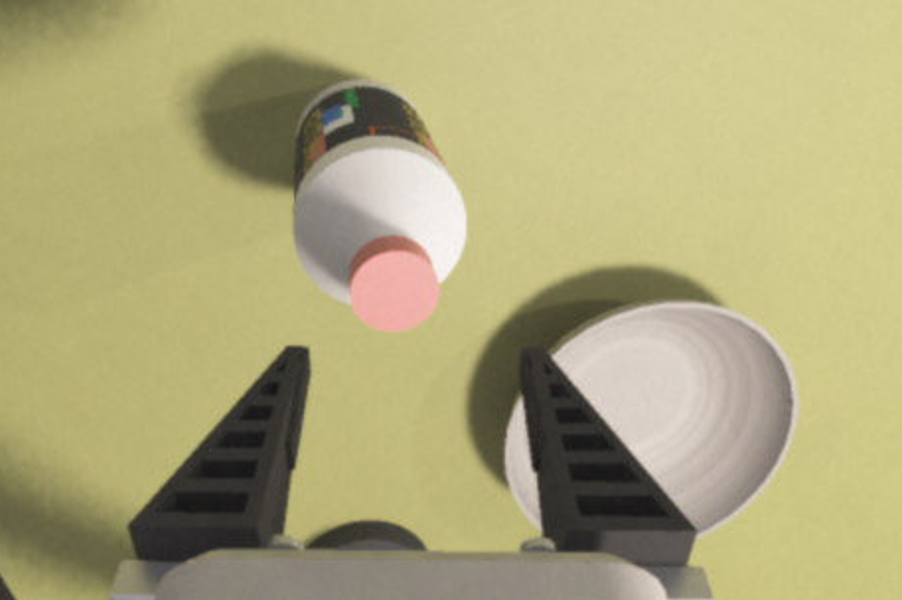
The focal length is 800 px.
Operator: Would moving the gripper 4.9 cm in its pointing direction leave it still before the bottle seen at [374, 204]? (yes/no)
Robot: yes
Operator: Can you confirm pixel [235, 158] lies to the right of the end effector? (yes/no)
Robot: no
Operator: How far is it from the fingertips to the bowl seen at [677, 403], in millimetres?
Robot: 397 mm
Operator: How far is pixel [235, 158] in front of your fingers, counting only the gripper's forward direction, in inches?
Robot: 9.5 in
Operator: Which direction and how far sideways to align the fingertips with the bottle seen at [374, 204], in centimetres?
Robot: 1.6 cm to the left
